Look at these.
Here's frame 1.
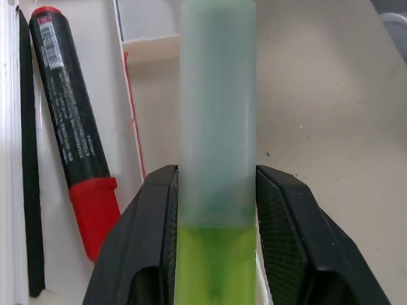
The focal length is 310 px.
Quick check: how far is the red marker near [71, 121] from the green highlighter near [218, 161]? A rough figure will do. roughly 3 inches
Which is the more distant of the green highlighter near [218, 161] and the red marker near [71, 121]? The red marker, it's more distant.
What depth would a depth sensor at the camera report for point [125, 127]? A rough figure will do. Point [125, 127] sits about 6 inches away.
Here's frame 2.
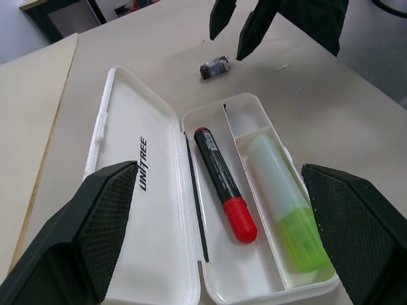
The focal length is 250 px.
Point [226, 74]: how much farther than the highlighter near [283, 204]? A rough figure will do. Roughly 6 inches farther from the camera.
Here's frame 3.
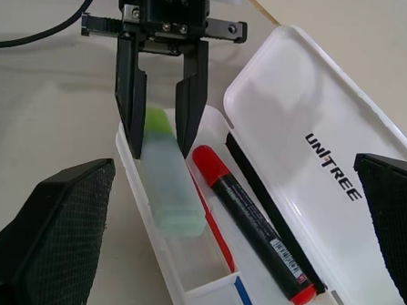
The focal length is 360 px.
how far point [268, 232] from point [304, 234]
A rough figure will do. It comes to 1 inch.
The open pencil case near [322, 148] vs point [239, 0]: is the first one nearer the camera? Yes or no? no
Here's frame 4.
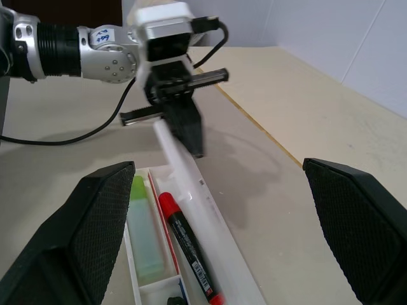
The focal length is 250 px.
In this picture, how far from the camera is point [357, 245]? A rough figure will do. About 3 inches from the camera.
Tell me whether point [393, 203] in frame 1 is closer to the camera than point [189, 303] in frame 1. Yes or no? no
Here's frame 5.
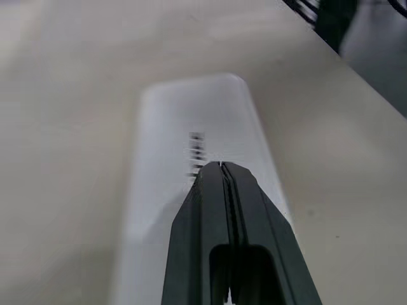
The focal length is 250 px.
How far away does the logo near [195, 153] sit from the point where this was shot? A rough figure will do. 5 inches or so.
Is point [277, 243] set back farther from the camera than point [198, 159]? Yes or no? no
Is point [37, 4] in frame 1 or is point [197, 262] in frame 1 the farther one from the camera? Point [37, 4] in frame 1 is further.
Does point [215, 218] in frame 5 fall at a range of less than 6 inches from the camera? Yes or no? yes
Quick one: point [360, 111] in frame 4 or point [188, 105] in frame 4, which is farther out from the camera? It would be point [360, 111] in frame 4.
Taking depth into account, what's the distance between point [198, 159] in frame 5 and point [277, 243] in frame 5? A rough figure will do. approx 3 inches
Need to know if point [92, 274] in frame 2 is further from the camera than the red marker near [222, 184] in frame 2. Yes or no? no
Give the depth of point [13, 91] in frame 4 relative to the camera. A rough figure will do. That's 16 inches.
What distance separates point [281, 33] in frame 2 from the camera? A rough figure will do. Approximately 14 inches.
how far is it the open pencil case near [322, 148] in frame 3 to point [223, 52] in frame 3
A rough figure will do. I'd say 7 inches.
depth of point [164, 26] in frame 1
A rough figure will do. Looks like 6 inches.
